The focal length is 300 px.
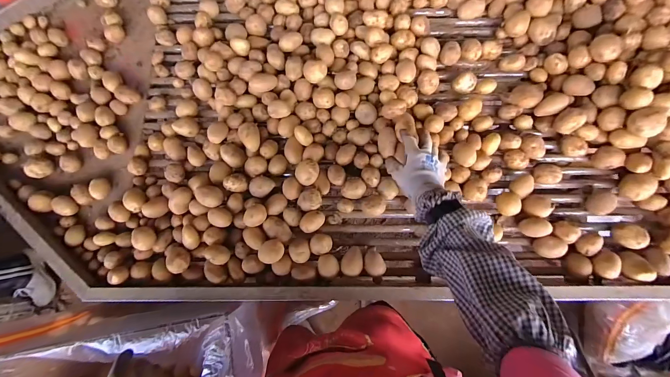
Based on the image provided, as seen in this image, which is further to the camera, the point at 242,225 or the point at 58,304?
the point at 58,304

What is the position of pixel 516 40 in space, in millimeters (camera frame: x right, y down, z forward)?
(449, -366, 733)

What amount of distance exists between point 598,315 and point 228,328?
1451 mm

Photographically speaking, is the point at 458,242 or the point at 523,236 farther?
the point at 523,236

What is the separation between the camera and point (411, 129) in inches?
24.41

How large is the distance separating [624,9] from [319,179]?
29.43 inches

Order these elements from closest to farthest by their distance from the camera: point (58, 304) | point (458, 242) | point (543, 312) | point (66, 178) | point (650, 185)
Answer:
point (543, 312) → point (458, 242) → point (650, 185) → point (66, 178) → point (58, 304)

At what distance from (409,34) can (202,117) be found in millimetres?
574

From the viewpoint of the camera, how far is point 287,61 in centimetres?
68.0

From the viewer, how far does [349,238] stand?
0.65 meters

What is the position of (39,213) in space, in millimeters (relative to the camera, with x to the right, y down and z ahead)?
(-684, 58, 683)

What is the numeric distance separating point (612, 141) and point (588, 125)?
6.1 centimetres

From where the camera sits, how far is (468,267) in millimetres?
372

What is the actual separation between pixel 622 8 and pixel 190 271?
1076 millimetres

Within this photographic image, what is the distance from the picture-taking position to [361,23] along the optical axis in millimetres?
738

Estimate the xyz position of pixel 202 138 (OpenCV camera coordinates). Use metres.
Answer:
(-0.308, -0.115, 0.687)

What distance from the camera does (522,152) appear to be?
0.64m

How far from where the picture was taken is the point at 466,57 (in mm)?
717

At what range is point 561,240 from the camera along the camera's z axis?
0.59m

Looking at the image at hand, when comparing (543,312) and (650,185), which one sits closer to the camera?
(543,312)

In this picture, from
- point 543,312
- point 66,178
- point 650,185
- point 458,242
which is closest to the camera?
point 543,312

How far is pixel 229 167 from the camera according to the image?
2.231ft

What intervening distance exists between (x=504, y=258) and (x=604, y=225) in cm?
45.6
